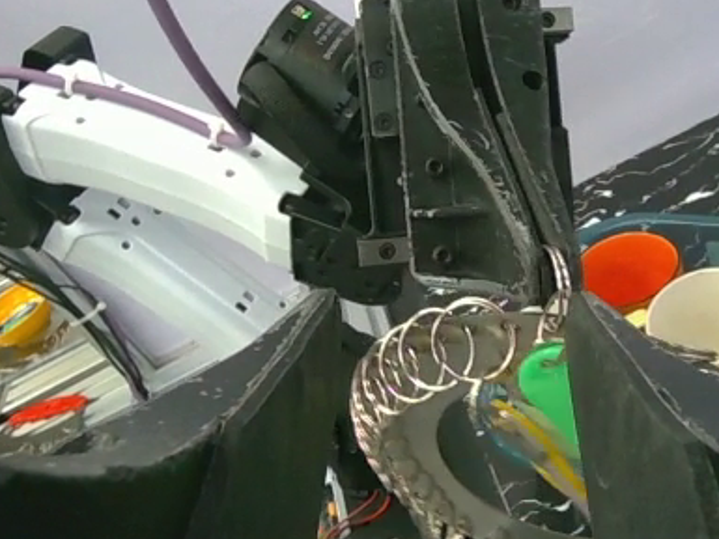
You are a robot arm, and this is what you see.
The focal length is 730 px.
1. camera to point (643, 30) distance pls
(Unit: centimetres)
77.9 cm.
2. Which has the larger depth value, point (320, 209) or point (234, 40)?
Point (234, 40).
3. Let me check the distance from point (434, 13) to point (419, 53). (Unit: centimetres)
1.6 cm.
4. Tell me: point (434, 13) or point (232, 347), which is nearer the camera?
Point (434, 13).
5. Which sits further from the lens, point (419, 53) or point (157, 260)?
Point (157, 260).
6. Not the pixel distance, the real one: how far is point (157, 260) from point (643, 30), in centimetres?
59.1 cm.
